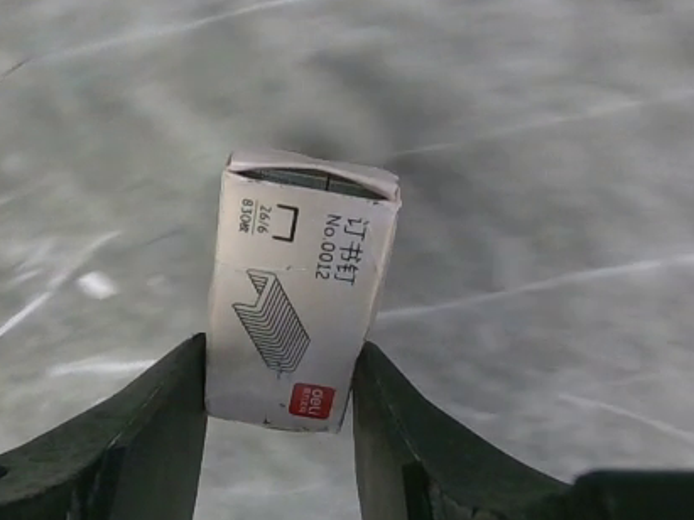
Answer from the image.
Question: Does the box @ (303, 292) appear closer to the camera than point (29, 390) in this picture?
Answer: yes

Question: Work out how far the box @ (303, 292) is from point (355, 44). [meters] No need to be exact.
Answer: 0.05

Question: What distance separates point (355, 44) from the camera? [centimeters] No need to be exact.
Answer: 13

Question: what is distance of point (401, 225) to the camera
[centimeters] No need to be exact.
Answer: 15

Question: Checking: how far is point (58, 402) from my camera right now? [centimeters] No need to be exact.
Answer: 18

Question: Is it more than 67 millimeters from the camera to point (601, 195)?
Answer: yes

